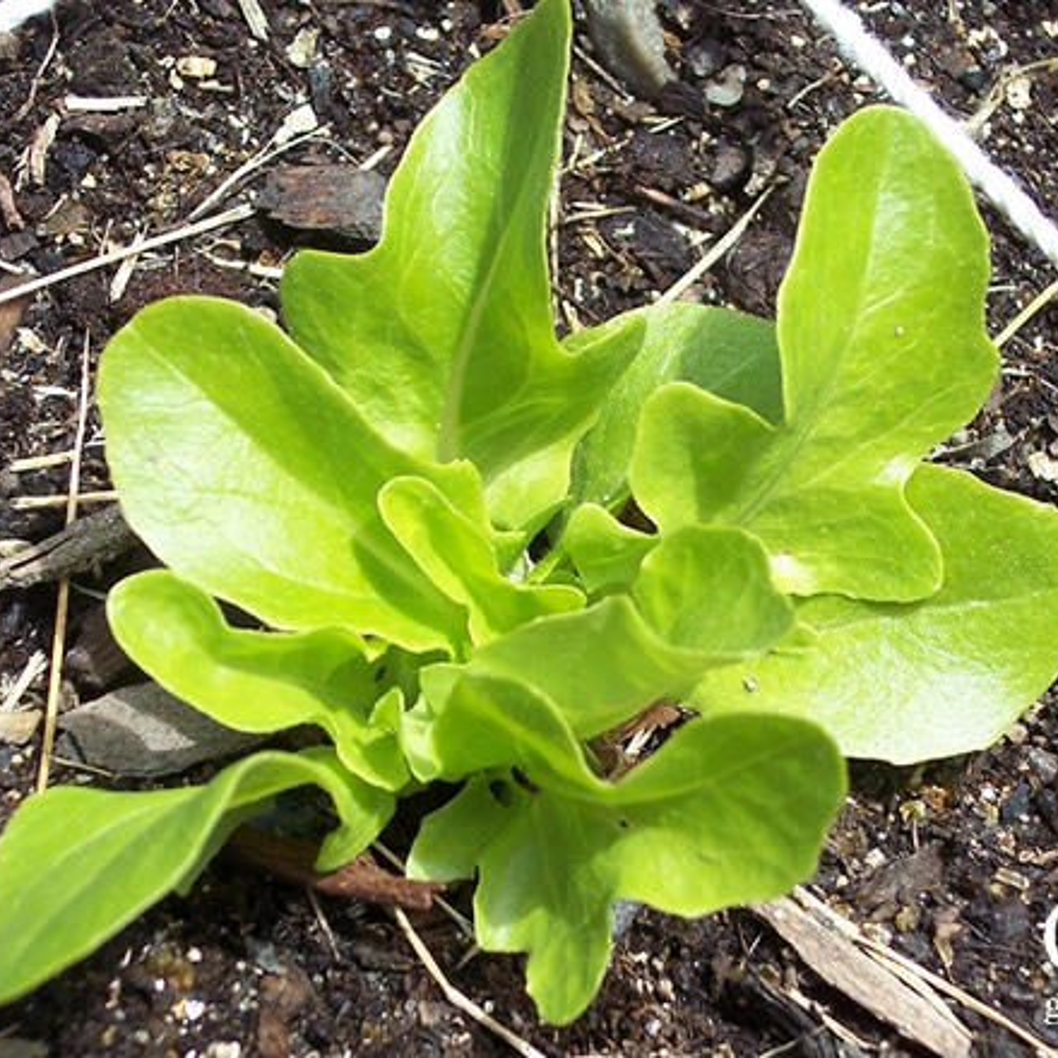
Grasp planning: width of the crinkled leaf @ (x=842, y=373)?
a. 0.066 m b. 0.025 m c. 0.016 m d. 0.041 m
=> d
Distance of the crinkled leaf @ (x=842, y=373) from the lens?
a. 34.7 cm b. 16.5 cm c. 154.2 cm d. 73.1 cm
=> a
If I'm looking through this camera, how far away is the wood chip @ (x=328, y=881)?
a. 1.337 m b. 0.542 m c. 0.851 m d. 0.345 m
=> d
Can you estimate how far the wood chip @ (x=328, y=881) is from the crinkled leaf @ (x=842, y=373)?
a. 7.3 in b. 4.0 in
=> b
